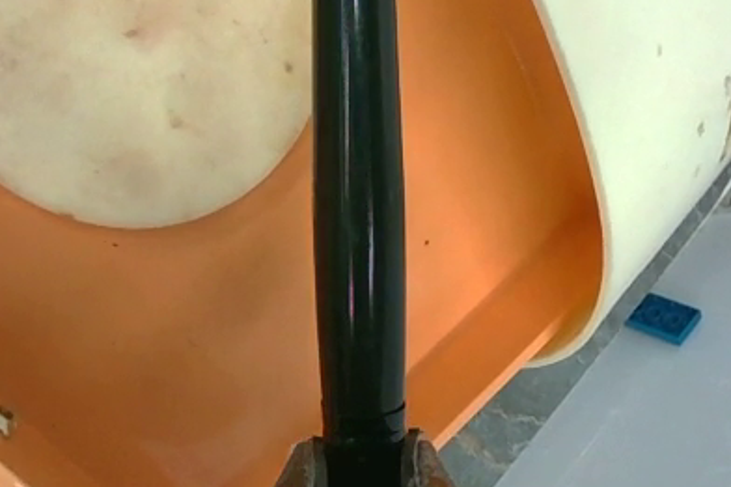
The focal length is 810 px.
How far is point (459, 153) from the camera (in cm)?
22.8
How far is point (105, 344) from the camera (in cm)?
19.4
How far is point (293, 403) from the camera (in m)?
0.228
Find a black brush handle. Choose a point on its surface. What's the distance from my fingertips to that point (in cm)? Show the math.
Where the fingertips would meet: pixel (368, 455), depth ≈ 15.0 cm
Black brush handle: pixel (360, 273), depth ≈ 12.2 cm
Forward = object depth - fingertip depth = 12.2 - 15.0 = -2.8 cm
Right of the fingertips ≈ -0.1 cm
Down from the fingertips ≈ -3.1 cm
Distance = sqrt(forward^2 + right^2 + down^2) = sqrt((-2.8)^2 + (-0.1)^2 + (-3.1)^2) = 4.2 cm
